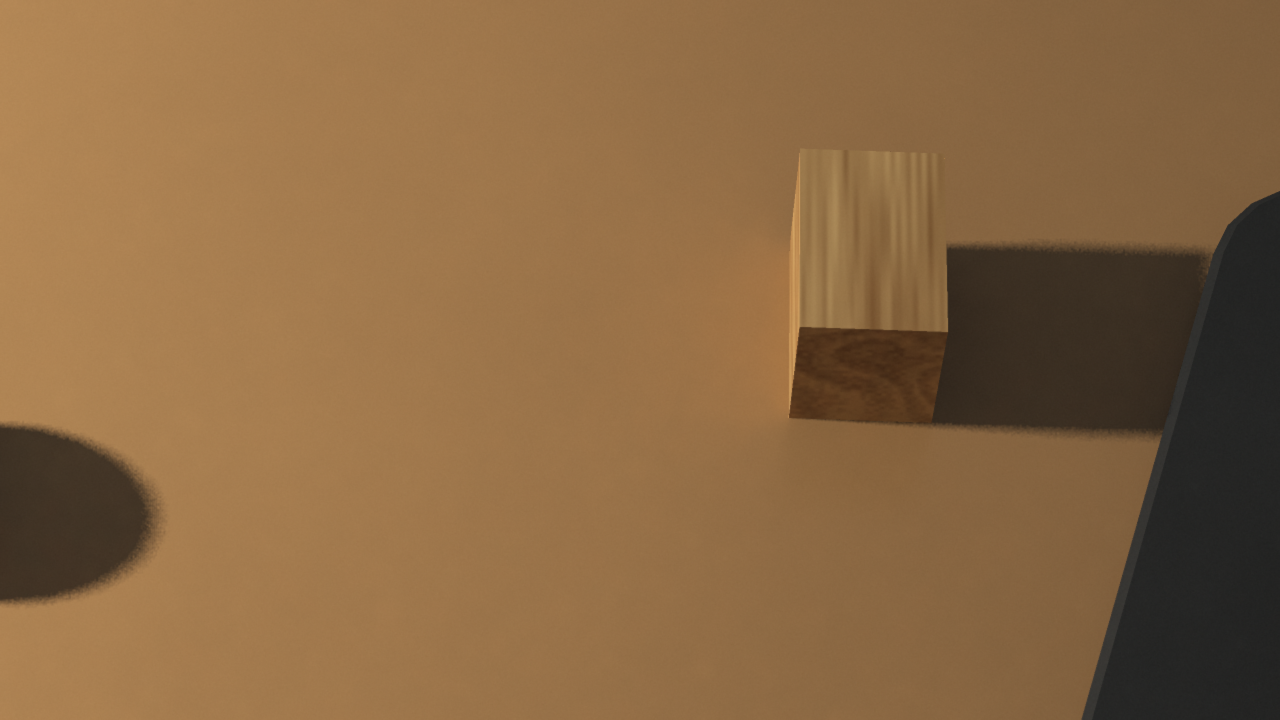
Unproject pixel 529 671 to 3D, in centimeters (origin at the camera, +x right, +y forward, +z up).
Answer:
(-2.2, 76.9, -6.3)

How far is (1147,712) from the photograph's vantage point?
757 millimetres

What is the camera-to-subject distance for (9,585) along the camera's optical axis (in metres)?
0.776

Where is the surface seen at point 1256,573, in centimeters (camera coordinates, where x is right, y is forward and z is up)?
(12.5, 77.3, -4.3)

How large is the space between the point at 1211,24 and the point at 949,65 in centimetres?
6.0

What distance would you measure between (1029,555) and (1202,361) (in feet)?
0.184

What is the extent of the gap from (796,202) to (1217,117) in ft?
0.348

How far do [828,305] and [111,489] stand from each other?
0.500ft

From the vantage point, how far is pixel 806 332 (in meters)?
0.771

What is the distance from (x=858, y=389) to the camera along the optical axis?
790 mm

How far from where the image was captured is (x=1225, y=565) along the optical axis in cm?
77.4

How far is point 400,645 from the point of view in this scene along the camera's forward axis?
0.771 meters

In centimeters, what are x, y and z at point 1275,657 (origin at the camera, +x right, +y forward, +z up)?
(12.7, 76.4, -5.9)

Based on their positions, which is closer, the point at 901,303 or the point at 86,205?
the point at 901,303

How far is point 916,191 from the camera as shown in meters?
0.786

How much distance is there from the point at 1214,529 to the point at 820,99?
0.136 m

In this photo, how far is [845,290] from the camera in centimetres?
77.3

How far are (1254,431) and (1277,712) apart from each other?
0.210 feet

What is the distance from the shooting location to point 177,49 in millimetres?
845
